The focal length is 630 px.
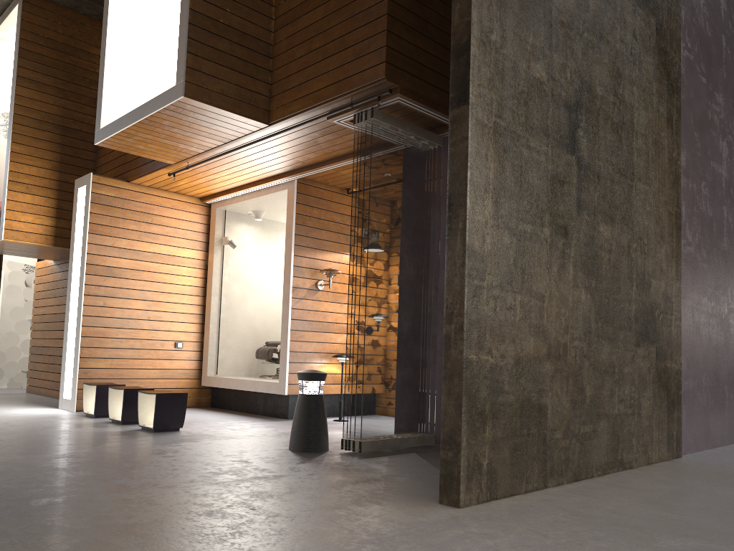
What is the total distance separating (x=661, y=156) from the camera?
5756 millimetres

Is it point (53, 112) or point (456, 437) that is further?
point (53, 112)

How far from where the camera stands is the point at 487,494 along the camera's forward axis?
373 cm

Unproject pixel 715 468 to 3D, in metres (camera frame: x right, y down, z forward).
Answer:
(2.91, 1.35, 5.29)

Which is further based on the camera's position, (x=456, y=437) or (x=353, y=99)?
(x=353, y=99)

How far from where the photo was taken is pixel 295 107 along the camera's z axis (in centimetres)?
597

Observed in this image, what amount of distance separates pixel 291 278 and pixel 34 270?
22.4 ft

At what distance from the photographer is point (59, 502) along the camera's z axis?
133 inches

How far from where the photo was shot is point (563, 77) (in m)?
4.52

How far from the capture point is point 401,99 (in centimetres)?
534

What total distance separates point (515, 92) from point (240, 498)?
3.01 m

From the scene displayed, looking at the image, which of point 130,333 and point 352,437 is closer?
point 352,437

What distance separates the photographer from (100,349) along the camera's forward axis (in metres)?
8.27

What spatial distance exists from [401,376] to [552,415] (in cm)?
170

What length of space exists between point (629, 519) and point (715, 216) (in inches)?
186

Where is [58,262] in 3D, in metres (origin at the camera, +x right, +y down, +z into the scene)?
(-5.01, -0.72, 10.30)

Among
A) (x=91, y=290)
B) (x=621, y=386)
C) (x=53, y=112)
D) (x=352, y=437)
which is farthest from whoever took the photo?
(x=53, y=112)

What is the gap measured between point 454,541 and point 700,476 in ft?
9.64

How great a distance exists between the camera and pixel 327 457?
5.17 metres

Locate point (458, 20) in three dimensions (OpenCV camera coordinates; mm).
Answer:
(552, -1732, 3837)

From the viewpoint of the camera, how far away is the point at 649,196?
18.1 feet

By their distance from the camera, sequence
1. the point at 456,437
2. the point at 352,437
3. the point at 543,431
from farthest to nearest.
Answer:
the point at 352,437 → the point at 543,431 → the point at 456,437

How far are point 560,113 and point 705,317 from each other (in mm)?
3354
